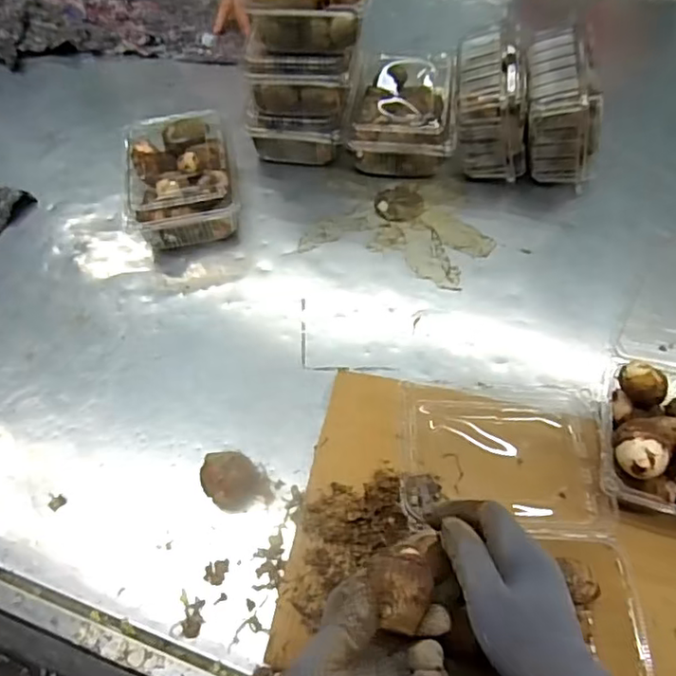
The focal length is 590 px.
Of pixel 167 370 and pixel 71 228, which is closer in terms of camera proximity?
pixel 167 370

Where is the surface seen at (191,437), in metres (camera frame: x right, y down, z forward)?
(-0.144, 0.097, 0.569)

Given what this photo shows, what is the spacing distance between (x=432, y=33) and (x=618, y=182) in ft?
1.267

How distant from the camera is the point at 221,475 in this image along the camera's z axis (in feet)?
1.651

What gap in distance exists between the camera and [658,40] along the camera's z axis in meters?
0.902

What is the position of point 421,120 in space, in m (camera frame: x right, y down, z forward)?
(0.094, -0.247, 0.685)

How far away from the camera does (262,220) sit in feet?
2.364

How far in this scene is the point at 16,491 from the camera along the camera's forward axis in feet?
1.757

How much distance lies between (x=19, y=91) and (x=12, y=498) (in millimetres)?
602

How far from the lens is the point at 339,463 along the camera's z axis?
0.537 metres

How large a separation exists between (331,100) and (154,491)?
0.466m

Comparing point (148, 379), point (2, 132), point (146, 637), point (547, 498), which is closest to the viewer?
point (146, 637)

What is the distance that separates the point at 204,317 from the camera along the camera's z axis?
0.643 m

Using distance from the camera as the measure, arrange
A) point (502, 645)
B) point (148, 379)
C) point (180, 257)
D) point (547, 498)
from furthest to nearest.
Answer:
1. point (180, 257)
2. point (148, 379)
3. point (547, 498)
4. point (502, 645)

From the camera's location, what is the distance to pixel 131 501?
534mm

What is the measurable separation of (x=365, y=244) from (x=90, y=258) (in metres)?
0.321

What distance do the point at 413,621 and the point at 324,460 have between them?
20.2cm

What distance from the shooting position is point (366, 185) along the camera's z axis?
743 millimetres

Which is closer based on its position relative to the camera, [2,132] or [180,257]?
[180,257]

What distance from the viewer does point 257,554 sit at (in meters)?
0.505

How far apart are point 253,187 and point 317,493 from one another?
41.4 centimetres

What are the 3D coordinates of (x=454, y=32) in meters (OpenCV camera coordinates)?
(0.175, -0.460, 0.914)
